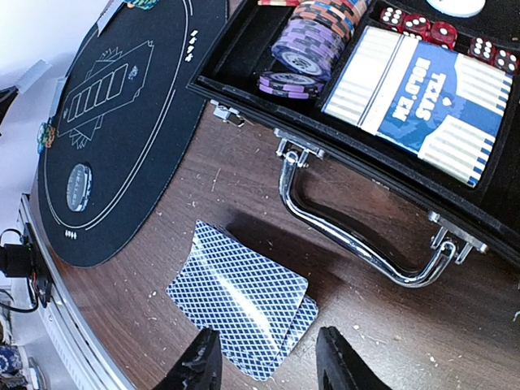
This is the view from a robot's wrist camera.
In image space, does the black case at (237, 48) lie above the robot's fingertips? yes
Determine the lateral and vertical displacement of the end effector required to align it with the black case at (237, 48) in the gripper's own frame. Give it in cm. 2.2 cm to the left, then 11.2 cm up
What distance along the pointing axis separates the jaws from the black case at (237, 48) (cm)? 15.4 cm
